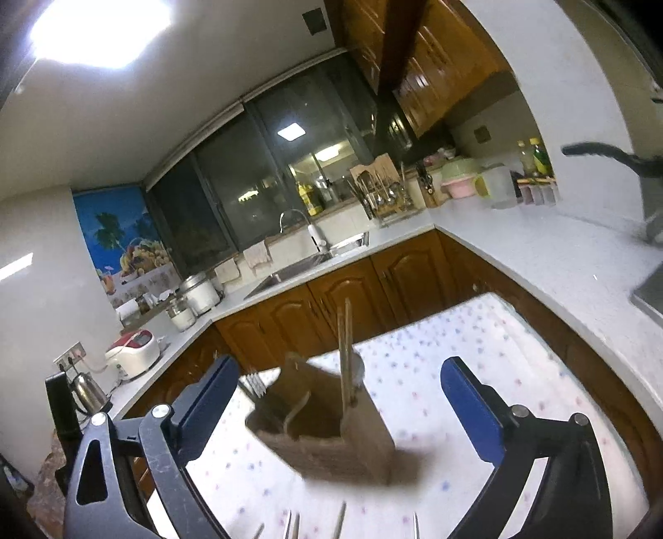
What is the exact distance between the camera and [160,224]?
1998 mm

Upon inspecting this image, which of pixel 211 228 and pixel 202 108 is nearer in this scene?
pixel 202 108

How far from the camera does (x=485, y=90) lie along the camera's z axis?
599 millimetres

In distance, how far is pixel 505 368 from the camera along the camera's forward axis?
0.304 metres

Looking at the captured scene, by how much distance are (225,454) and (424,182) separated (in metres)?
1.543

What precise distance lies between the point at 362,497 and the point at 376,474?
0.163 ft

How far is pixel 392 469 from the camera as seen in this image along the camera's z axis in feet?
0.837

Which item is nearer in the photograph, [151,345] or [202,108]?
[151,345]

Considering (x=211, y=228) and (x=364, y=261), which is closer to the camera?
(x=364, y=261)

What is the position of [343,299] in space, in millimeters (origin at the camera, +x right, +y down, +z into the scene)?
(37, 77, 1313)

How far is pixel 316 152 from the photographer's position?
5.659 ft

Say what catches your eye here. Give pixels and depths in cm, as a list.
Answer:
- wooden holder (332,423): 28.3 cm
- table (477,332): 41.3 cm

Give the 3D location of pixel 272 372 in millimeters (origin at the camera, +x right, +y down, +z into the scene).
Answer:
(-168, 230, 630)

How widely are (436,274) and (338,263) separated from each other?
1.601 ft

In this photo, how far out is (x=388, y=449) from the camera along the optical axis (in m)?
0.265

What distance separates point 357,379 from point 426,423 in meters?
0.154

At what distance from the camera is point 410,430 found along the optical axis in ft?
0.994

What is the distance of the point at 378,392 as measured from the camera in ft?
1.333
